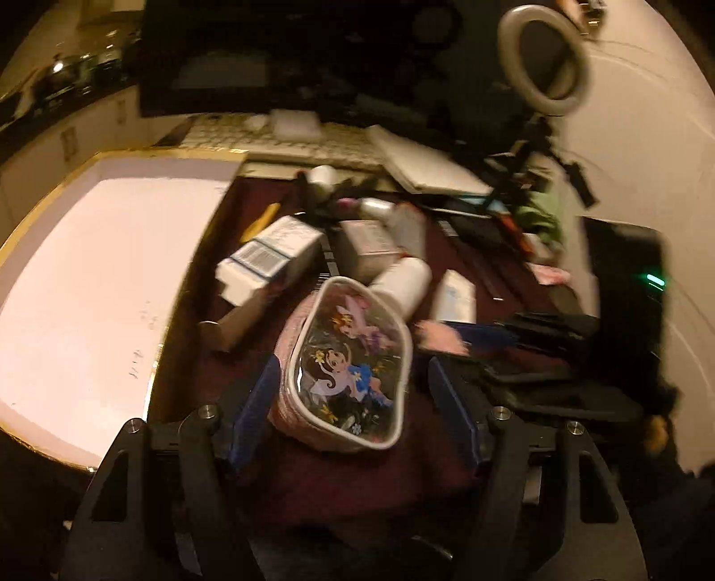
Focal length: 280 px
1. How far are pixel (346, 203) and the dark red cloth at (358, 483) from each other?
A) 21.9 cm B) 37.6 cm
A
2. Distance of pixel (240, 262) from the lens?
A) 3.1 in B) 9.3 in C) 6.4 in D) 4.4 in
C
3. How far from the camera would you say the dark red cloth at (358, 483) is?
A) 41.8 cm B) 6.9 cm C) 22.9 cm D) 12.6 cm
D
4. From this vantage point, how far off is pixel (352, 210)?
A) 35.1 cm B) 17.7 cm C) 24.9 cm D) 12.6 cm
C
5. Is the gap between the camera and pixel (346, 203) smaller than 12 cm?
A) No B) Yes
A
